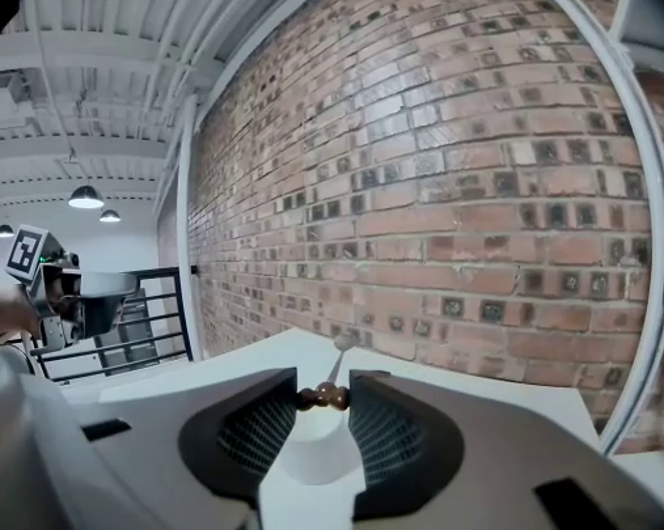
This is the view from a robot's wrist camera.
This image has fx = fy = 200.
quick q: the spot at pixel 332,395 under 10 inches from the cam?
Yes
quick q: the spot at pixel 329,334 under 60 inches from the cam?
Yes
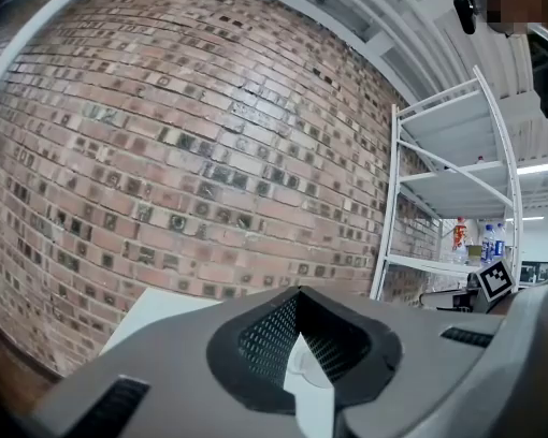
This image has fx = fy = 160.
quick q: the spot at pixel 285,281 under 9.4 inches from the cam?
No
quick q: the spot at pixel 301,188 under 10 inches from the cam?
No
